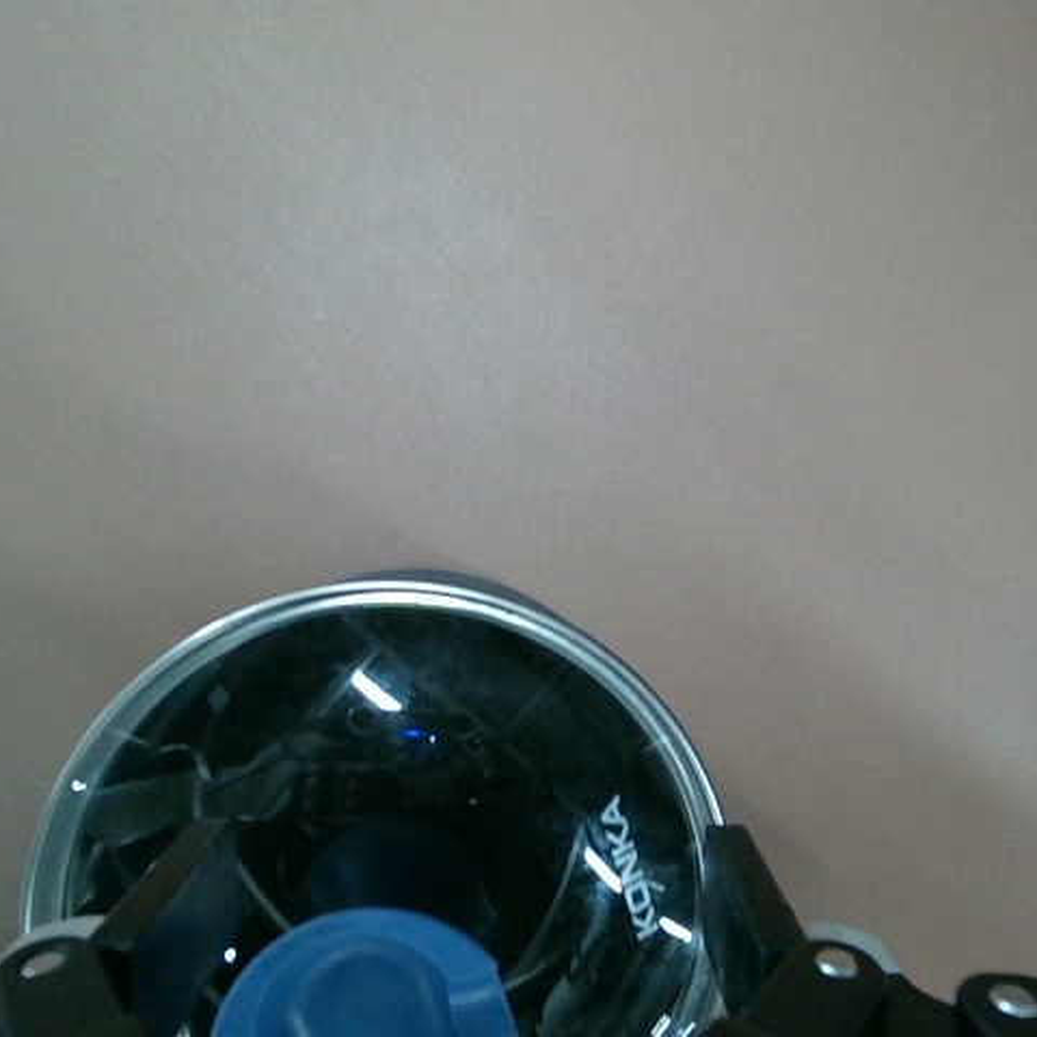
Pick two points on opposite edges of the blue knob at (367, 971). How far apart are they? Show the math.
Actual size ~ 4.9 cm
Endpoints: (243, 971), (497, 971)
Apparent size = 497 - 243 = 254 px
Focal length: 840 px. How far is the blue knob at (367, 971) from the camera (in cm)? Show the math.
Depth = focal length * actual size / apparent size = 840 * 4.9 / 254 = 16.2 cm
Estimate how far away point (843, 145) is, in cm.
28.6
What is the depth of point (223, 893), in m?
0.15
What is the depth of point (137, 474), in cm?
27.6
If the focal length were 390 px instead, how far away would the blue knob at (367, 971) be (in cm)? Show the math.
Depth = focal length * actual size / apparent size = 390 * 4.9 / 254 = 7.5 cm
